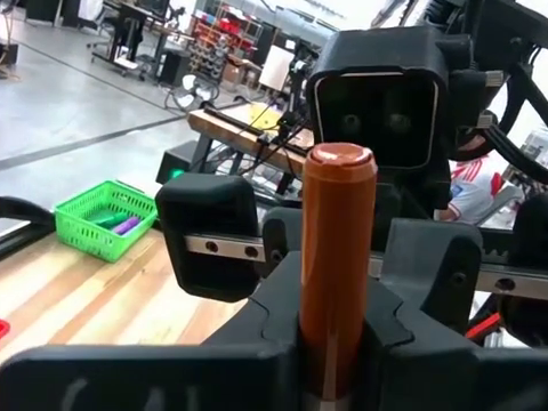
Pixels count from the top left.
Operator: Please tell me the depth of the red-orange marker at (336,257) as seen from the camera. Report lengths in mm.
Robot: 63
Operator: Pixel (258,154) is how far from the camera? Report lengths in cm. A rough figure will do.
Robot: 189
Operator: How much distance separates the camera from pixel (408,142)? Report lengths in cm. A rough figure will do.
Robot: 15
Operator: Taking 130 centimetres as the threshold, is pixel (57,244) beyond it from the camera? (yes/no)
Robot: No.
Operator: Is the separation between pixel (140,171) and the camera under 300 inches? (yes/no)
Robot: Yes.
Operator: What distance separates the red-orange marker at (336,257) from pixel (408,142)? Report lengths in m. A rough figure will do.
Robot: 0.10
